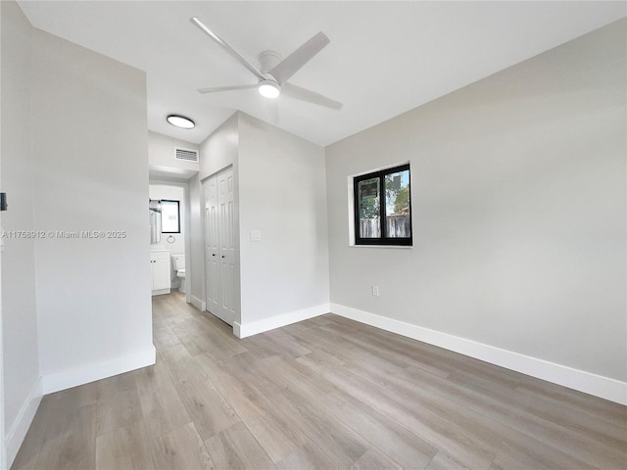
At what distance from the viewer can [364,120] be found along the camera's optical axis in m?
2.95

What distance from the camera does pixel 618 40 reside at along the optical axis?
62.8 inches

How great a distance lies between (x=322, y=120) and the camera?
3.00 m

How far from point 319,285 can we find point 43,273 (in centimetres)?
276

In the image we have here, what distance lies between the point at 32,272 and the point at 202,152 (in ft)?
8.09

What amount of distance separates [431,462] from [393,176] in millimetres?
2580

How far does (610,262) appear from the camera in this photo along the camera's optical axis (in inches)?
65.0

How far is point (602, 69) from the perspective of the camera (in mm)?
1655

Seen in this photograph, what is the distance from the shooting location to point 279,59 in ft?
6.71

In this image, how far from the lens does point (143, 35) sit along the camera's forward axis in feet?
6.32

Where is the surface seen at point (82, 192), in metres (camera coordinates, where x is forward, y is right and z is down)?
(2.03, -1.87, -0.34)

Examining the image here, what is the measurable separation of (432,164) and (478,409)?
2051mm

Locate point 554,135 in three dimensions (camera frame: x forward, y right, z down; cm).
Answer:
(183, 176, -72)

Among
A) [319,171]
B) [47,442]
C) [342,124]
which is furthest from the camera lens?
[319,171]

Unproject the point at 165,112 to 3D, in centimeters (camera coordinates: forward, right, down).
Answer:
(295, -175, -145)

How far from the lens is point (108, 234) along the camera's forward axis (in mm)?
2129

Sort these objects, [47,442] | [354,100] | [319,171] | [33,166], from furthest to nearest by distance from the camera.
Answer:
[319,171] → [354,100] → [33,166] → [47,442]

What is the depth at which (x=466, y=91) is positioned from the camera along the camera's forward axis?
2260mm

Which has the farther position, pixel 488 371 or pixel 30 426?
pixel 488 371

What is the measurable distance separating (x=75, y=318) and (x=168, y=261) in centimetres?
346

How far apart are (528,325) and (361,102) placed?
8.17ft

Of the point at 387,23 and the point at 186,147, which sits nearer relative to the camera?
the point at 387,23

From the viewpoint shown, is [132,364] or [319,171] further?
[319,171]
